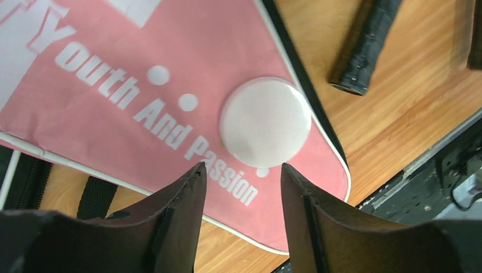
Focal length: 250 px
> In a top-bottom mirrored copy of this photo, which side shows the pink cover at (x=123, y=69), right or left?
left
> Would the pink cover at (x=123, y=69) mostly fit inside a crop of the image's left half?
yes
